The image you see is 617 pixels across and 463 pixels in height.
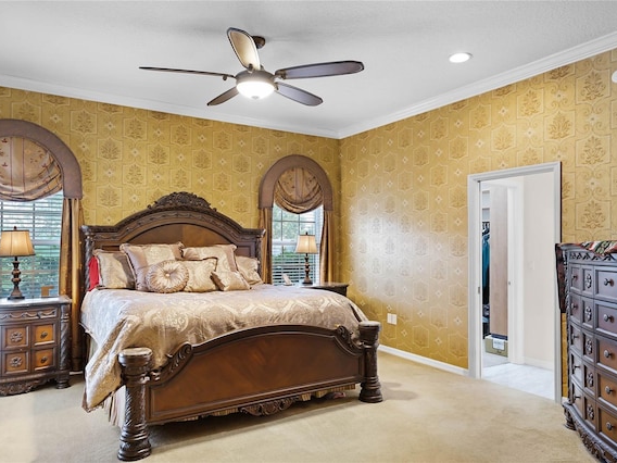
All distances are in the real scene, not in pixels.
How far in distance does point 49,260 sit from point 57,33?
219cm

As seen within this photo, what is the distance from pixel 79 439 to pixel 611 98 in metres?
4.44

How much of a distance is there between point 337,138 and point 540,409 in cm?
414

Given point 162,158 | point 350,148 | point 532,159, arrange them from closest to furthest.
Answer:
point 532,159 → point 162,158 → point 350,148

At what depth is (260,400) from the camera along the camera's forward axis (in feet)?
10.7

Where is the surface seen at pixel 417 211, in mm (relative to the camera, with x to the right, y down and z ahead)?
(1213, -224, 5172)

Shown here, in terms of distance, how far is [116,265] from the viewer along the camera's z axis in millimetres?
4310

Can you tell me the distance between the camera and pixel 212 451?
9.24 feet

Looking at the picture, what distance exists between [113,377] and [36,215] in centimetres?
244

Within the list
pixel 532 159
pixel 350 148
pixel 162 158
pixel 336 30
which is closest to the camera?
pixel 336 30

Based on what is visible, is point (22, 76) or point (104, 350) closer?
point (104, 350)

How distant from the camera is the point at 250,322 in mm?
3284

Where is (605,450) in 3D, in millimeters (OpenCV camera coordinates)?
(1620, 1194, 2557)

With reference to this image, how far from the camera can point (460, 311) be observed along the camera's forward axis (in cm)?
465

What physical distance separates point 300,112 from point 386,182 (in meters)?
1.32

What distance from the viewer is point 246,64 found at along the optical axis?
3038 millimetres

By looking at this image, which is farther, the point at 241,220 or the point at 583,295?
the point at 241,220

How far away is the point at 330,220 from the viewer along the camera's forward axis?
246 inches

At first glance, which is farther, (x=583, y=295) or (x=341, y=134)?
(x=341, y=134)

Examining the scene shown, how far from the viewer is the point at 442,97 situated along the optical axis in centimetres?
480

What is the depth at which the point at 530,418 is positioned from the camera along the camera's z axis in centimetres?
342

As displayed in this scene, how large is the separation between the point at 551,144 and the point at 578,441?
228 cm

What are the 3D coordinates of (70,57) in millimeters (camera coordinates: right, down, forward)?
(-1964, -1435, 3774)
